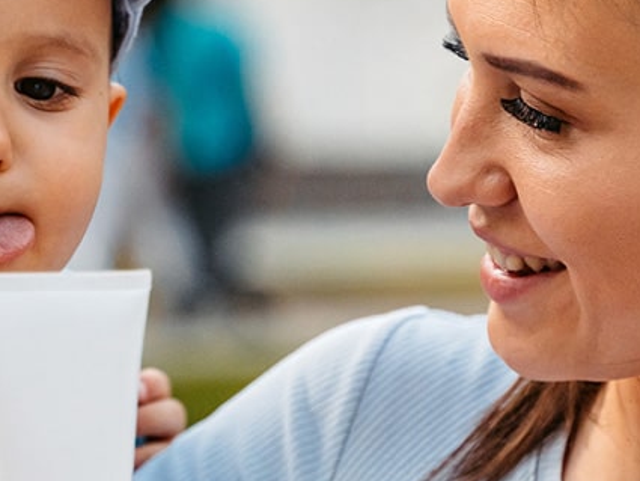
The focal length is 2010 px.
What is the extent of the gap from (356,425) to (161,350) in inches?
298

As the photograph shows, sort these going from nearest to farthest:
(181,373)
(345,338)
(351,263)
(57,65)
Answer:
(57,65)
(345,338)
(181,373)
(351,263)

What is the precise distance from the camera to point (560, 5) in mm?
1858

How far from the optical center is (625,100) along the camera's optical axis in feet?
6.13

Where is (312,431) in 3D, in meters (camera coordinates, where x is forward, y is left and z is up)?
(2.22, 0.01, -0.21)

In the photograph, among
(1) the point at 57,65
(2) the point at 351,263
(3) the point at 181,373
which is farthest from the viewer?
(2) the point at 351,263

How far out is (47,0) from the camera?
1.90 metres

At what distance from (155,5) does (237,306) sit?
5.43 feet

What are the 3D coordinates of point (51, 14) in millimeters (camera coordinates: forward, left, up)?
(1896, 253, 213)

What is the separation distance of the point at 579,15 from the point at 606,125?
0.35 ft

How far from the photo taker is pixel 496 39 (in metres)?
1.89

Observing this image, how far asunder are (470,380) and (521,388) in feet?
0.27

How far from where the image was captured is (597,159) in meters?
1.87

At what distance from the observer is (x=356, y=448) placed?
2.20 metres

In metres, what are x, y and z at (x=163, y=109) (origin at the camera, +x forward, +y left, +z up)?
(10.36, 0.81, 0.68)

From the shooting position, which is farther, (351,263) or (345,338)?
(351,263)

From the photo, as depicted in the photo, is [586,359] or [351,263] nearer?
[586,359]

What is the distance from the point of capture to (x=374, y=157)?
2375 cm

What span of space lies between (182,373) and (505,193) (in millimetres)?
6927

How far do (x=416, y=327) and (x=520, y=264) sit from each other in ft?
1.13

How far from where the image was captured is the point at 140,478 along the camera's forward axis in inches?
89.8

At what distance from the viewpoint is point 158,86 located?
10.4 meters

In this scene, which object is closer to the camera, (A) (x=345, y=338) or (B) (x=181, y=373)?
(A) (x=345, y=338)
